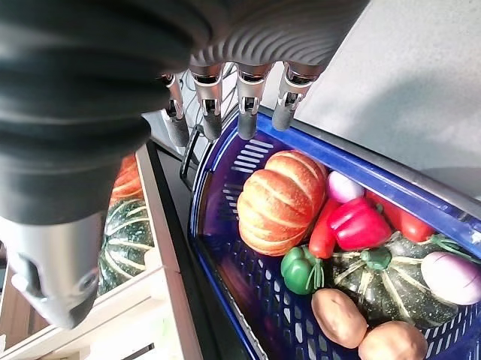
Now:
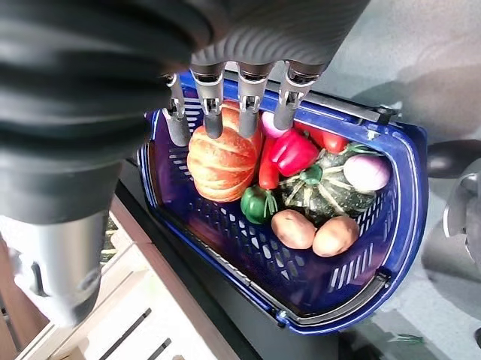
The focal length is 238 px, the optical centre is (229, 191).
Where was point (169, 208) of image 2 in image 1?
[206, 242]
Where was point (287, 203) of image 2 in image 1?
[337, 281]
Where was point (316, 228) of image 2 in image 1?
[369, 326]
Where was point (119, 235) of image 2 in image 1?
[152, 253]
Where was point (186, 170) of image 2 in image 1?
[235, 208]
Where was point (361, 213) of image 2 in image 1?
[433, 327]
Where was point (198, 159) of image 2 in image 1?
[250, 201]
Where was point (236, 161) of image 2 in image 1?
[288, 215]
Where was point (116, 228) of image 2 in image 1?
[153, 245]
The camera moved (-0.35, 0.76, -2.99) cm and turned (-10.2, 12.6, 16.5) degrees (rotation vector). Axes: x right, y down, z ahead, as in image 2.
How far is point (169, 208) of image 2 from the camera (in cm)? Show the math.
In image 1: (206, 242)
Lens distortion: small
Without the rotation = (206, 242) rotated by (10.2, -12.6, -16.5) degrees = (163, 213)
Disparity in x = 163 − 169 = -6 px, too small to triangulate
Depth ≈ 55.8 cm
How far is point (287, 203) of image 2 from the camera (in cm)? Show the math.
In image 1: (337, 281)
Lens distortion: small
Without the rotation = (337, 281) rotated by (10.2, -12.6, -16.5) degrees = (289, 208)
Disparity in y = 208 − 203 = 5 px, too small to triangulate
Depth ≈ 54.5 cm
